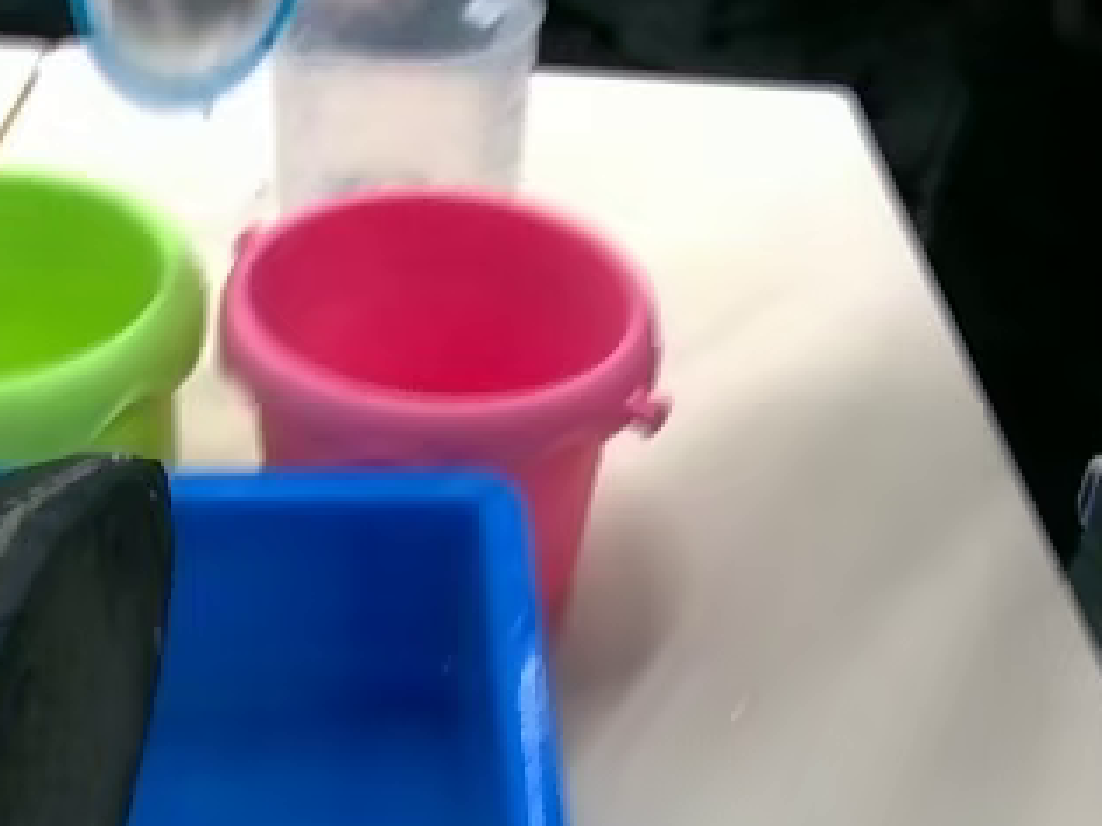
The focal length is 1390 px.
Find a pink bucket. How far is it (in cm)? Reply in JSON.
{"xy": [407, 327], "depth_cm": 39.3}
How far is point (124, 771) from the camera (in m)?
0.086
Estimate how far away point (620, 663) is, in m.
0.383
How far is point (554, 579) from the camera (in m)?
0.376
